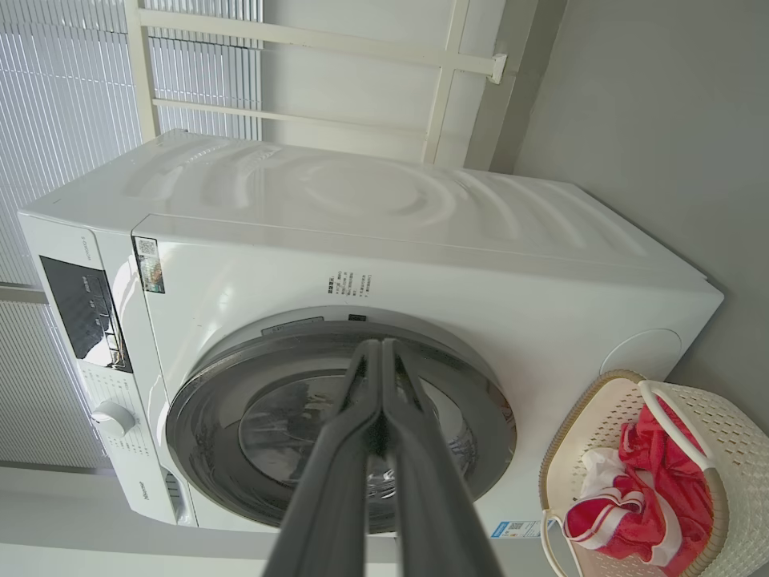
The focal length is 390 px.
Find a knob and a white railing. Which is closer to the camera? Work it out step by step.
Knob: pixel (110, 417), depth ≈ 55.2 cm
White railing: pixel (360, 49), depth ≈ 106.1 cm
Comparison: 55.2 < 106.1
Closer: knob
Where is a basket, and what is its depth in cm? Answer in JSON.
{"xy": [755, 483], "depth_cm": 33.3}
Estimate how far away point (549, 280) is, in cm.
43.3
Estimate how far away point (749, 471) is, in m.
0.340
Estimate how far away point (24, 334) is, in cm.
161.2
